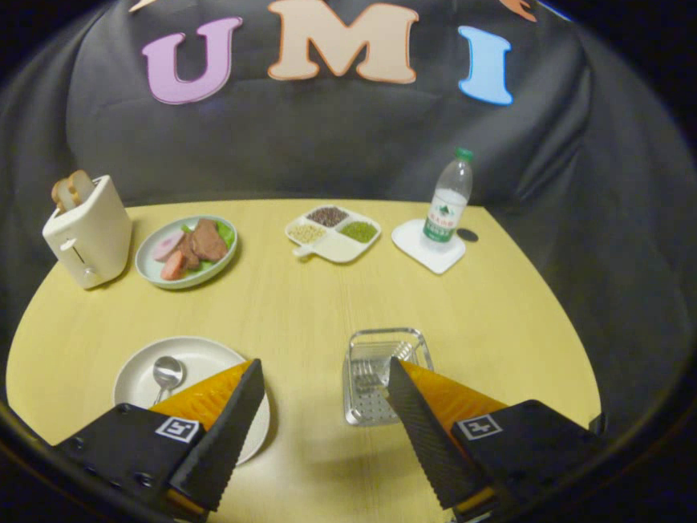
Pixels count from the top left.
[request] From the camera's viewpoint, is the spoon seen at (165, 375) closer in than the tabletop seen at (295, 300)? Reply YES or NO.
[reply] YES
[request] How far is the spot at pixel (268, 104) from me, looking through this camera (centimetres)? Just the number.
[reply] 51
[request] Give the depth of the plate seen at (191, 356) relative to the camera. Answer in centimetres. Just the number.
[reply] 29
